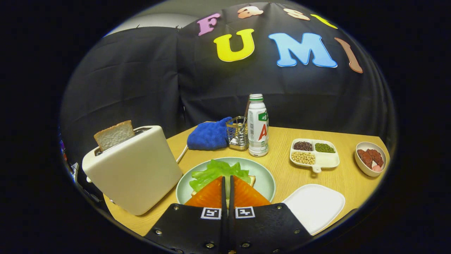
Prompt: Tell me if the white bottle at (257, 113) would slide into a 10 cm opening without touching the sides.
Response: yes

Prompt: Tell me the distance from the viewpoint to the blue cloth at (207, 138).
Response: 42.1 cm

